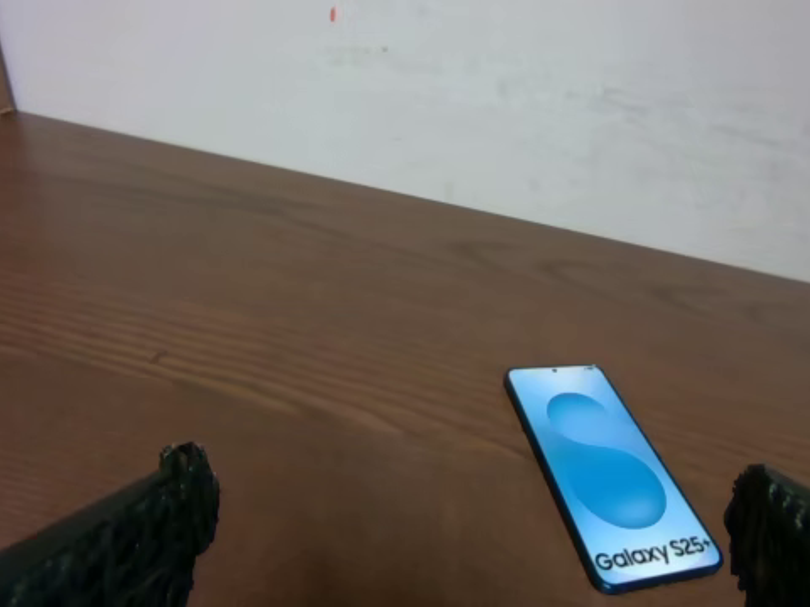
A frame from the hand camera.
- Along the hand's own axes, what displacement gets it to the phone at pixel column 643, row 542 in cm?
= 8.7 right, 15.8 down, 12.5 forward
